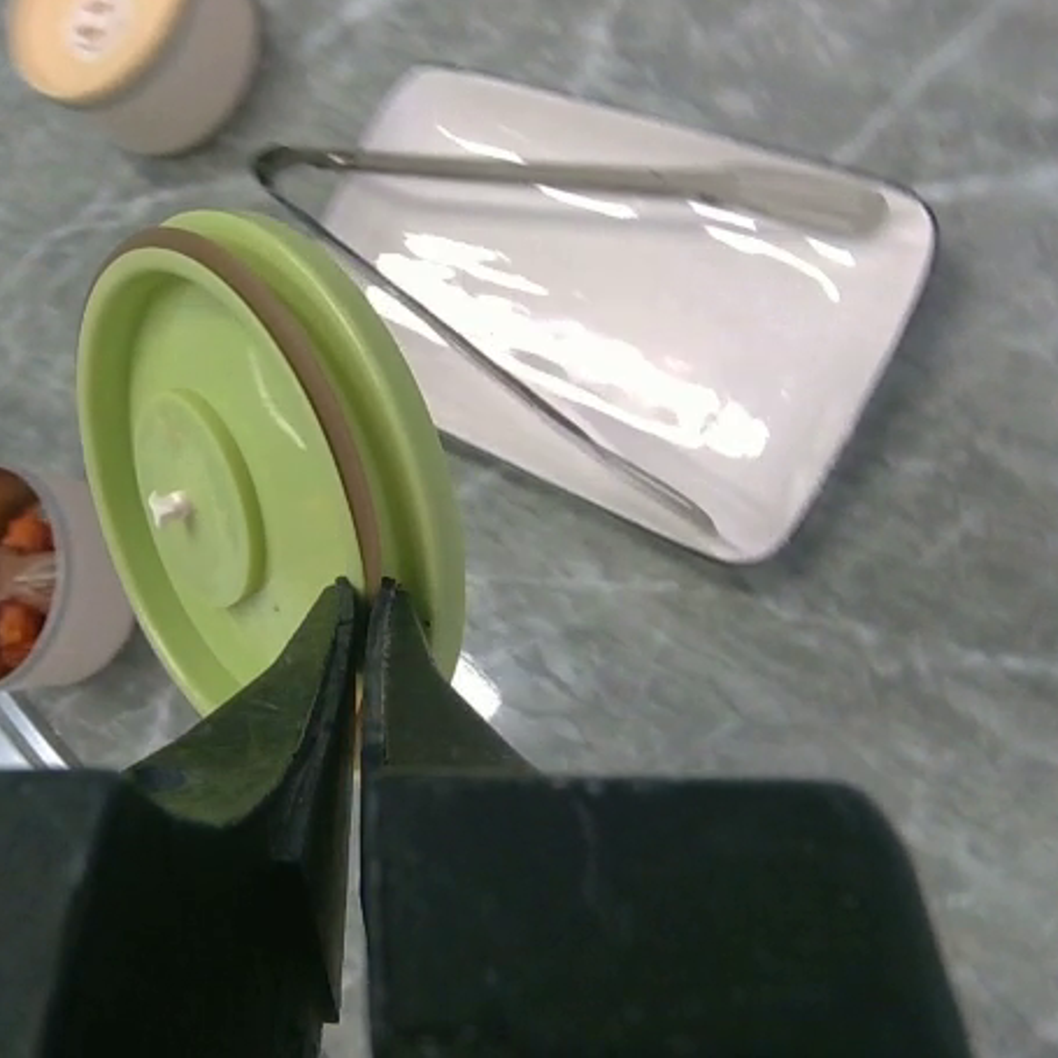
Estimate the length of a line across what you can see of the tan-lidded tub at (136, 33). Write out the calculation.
Real size ≈ 13.1 cm
Edges: (10, 48), (256, 48)
Size in the image = 256 − 10 = 246 px
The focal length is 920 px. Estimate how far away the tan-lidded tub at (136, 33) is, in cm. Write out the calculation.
Distance from the camera = focal length × real size ÷ size in the image = 920 × 13.1 ÷ 246 = 49.0 cm
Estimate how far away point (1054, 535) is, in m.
0.324
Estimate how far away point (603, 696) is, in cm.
38.2
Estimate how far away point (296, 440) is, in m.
0.162
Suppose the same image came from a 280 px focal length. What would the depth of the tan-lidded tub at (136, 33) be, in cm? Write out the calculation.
Distance from the camera = focal length × real size ÷ size in the image = 280 × 13.1 ÷ 246 = 14.9 cm
